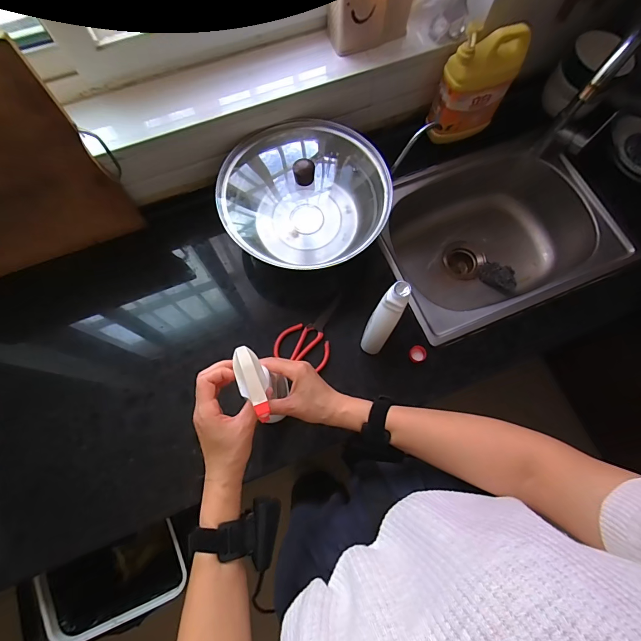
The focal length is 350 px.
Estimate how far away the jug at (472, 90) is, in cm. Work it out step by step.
Edges: (509, 25), (438, 144)
Actual size: about 27.8 cm
Apparent size = sqrt((509 - 438)^2 + (144 - 25)^2) = 139 px
Depth = focal length * actual size / apparent size = 350 * 27.8 / 139 = 70.0 cm
